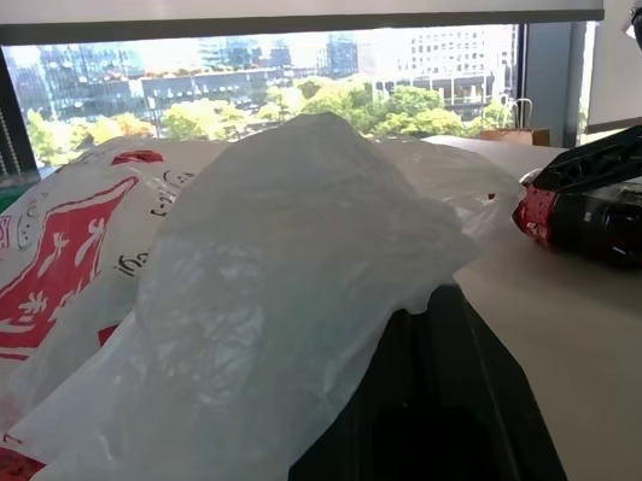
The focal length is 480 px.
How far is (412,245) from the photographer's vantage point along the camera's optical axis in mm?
81

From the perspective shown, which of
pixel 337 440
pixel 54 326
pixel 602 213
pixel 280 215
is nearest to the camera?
pixel 337 440

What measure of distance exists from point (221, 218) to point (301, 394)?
0.033 m

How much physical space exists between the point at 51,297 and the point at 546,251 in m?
0.283

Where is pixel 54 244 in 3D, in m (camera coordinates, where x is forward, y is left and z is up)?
(0.168, 0.091, -0.001)

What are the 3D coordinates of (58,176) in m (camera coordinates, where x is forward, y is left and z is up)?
(0.187, 0.101, 0.025)

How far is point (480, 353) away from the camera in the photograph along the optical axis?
0.065m

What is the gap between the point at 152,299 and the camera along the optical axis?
0.259 ft

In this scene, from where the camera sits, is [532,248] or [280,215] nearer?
[280,215]

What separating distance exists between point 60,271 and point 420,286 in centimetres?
13.4

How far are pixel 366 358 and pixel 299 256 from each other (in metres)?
0.019

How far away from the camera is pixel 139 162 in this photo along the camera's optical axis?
186mm

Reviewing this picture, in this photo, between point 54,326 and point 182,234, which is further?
point 54,326

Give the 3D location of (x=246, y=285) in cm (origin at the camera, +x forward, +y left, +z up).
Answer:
(7.3, 1.1, -0.7)

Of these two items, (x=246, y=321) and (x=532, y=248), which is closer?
(x=246, y=321)

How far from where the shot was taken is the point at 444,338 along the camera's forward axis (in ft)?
0.217

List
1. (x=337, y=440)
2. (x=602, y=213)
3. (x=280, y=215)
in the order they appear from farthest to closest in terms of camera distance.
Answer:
(x=602, y=213)
(x=280, y=215)
(x=337, y=440)

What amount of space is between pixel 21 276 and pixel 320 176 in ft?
0.436

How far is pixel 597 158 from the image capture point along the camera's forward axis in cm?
27.7

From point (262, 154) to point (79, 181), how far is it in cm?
11.6

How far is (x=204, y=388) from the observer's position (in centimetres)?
7.0

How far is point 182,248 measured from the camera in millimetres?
80

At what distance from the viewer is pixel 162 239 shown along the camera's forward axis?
0.084m
